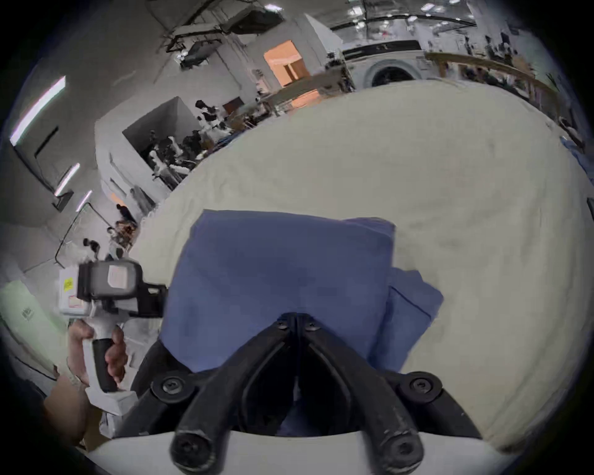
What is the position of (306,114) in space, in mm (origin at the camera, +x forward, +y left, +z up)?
(597, -36, 495)

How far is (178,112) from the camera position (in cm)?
339.8

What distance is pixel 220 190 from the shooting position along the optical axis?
40.1cm

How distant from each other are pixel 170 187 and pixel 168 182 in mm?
138

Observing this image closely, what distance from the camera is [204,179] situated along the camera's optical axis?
1.904ft

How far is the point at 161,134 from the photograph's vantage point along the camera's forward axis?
154.51 inches

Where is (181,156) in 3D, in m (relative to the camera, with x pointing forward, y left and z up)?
(2.576, 2.134, 1.510)

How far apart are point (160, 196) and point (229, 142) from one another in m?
3.54

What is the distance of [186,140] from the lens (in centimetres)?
373.2

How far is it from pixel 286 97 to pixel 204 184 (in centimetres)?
130.8

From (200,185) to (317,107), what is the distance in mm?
588

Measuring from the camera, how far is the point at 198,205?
0.42 meters

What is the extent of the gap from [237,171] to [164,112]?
19.154 ft

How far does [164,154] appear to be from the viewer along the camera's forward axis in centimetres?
226.3

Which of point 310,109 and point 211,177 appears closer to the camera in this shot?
point 211,177

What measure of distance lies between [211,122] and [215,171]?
11.776 ft

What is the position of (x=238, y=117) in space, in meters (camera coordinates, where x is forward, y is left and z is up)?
(3.692, 1.498, 3.109)

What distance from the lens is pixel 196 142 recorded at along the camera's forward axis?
11.975ft

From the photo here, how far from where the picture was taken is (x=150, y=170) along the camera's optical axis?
9.425 feet
